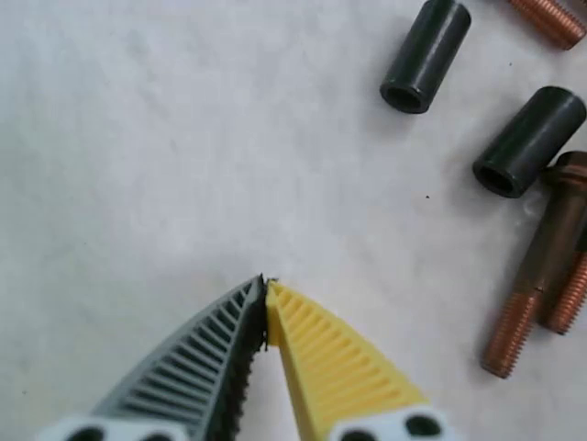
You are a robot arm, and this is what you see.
Prompt: Now find how far the copper bolt at pixel 541,266 is from the spot at 375,26.
Response: 4.1 inches

Prompt: The spot at 102,176 and the copper bolt at pixel 541,266: which is further from the camera?
Response: The spot at 102,176

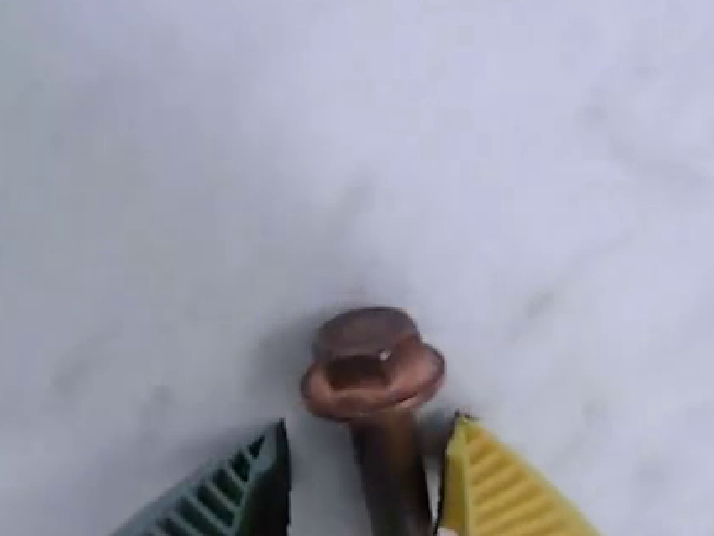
Prompt: Now find how far the spot at 499,148 is from the copper bolt at pixel 375,358.
Response: 1.5 inches

Prompt: The copper bolt at pixel 375,358 and the spot at 698,474: which is further from the camera?
Response: The spot at 698,474

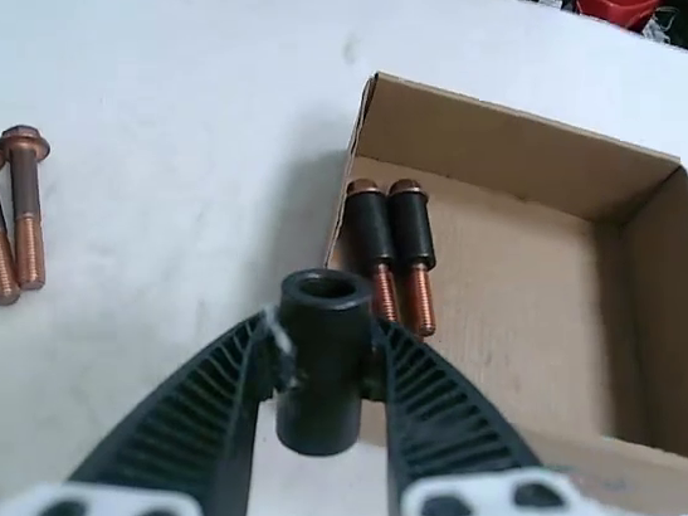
Prompt: Now find how far the spot at 63,504 is from the sleeve at pixel 320,363.
Response: 2.2 inches

Prompt: The sleeve at pixel 320,363 and the box at pixel 528,160: which is further from the camera?
Response: The box

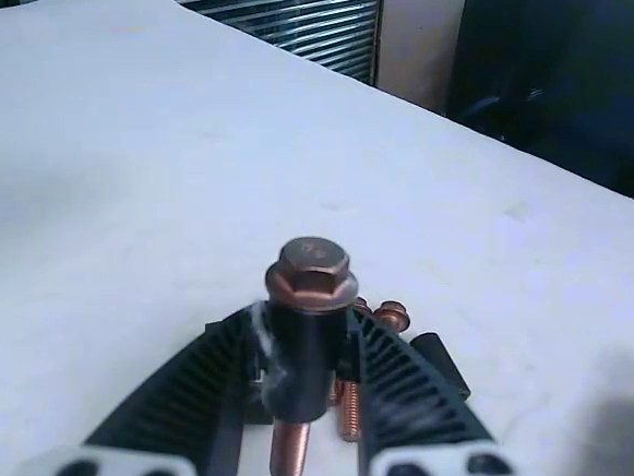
Prompt: Now find how far the copper bolt at pixel 309,273 is from the black sleeve at pixel 301,356.
Response: 0.8 inches

Prompt: The copper bolt at pixel 309,273 and the spot at 583,353: which is further from the camera?
Response: The spot at 583,353

